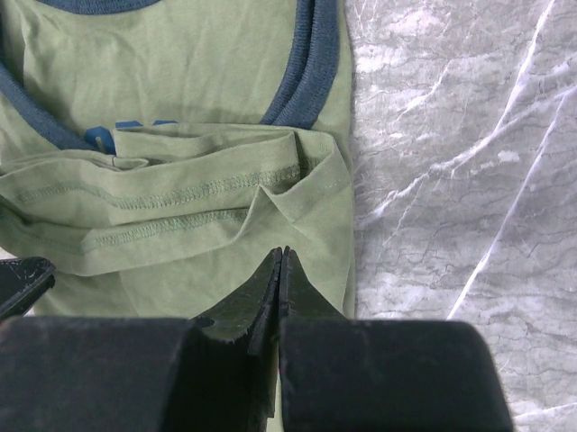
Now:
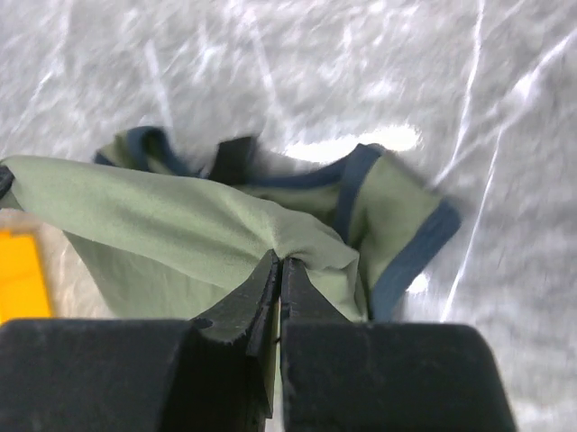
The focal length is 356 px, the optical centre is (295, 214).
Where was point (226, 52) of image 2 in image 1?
out of view
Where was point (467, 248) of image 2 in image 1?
[495, 235]
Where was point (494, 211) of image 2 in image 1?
[536, 194]
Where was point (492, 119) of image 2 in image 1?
[558, 78]
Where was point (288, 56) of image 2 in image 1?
out of view
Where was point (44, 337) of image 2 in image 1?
on the gripper
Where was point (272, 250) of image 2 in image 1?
moved
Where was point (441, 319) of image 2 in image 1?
[450, 313]
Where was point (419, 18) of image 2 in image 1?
out of view
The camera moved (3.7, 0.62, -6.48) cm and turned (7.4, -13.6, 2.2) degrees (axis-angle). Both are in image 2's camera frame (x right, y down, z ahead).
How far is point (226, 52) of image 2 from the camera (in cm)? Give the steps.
Match in image 1: out of view, so can't triangulate
Estimated depth ≈ 26.8 cm
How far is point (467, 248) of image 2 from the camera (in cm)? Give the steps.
Match in image 1: (495, 235)
Lens distortion: small
Without the rotation = (495, 235) rotated by (-7.4, 13.6, -2.2) degrees = (633, 279)
Parallax in x = 633 − 467 = 166 px
Pixels from centre = 633 − 295 = 338 px
Depth = (focal length × move right − pixels from centre × move ahead) ÷ parallax = (356 × 3.7 − 338 × (-6.48)) ÷ 166 = (1317.2 − (-2190.24)) ÷ 166 = 3507.44 ÷ 166 = 21.1 cm
